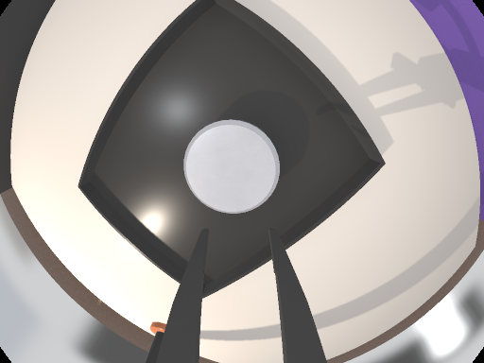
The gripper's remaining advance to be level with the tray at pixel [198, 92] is 0.115 meters.
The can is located 0.057 meters from the end effector's fingertips.
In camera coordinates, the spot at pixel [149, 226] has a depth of 0.223 meters.
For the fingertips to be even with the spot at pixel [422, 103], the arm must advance 0.100 meters.
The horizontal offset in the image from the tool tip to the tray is 0.040 meters left.
